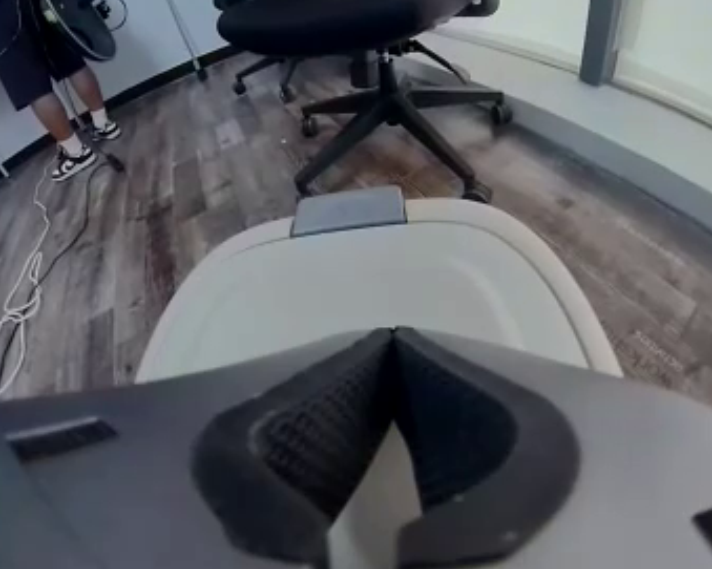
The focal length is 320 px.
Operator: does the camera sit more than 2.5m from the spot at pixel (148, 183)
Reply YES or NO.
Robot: NO
